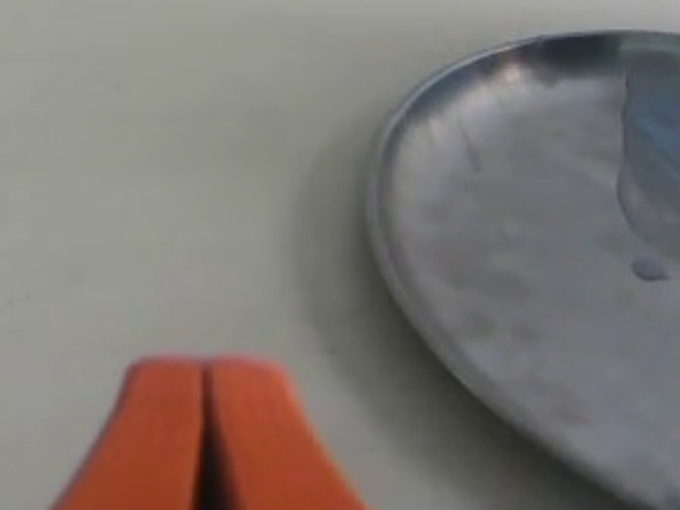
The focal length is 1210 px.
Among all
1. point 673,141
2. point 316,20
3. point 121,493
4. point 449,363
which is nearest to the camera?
point 121,493

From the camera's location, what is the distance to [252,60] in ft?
1.592

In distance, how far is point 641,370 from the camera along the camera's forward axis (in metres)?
0.371

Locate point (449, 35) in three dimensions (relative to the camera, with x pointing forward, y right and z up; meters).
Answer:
(0.518, 0.047, 0.093)

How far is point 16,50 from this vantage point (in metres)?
0.470

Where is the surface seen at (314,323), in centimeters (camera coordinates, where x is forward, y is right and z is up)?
(37.3, -0.8, -2.1)

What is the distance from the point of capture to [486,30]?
525 millimetres

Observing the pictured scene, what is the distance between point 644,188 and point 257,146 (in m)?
0.136

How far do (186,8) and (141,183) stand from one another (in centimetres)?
12.7

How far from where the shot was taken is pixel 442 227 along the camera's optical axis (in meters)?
0.408

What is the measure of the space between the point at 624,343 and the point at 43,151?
0.203 meters

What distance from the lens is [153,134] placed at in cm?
43.8

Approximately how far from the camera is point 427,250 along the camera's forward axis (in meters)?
0.397

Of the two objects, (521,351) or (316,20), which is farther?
(316,20)

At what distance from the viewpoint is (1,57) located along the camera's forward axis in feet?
1.524

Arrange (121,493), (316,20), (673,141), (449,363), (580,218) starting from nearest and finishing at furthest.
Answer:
(121,493)
(449,363)
(580,218)
(673,141)
(316,20)

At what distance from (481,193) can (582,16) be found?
0.509 feet

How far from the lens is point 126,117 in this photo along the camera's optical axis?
444 mm

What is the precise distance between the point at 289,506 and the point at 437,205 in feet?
1.085

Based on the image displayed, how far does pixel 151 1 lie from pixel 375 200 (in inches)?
6.83

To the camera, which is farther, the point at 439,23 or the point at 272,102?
the point at 439,23

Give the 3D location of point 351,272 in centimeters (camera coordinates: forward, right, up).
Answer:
(39.3, 0.3, -0.5)

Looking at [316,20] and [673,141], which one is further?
[316,20]
